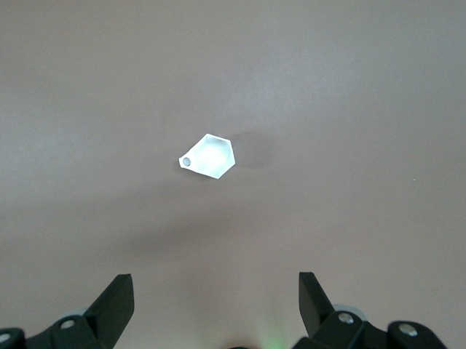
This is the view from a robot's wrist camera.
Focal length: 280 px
Tell me the width of the white faceted cup in the real world. Answer in inches. Round it. Number only.
Answer:
4
What's the camera's distance to the white faceted cup? Answer in inches. Round it. Number only.
Answer:
24
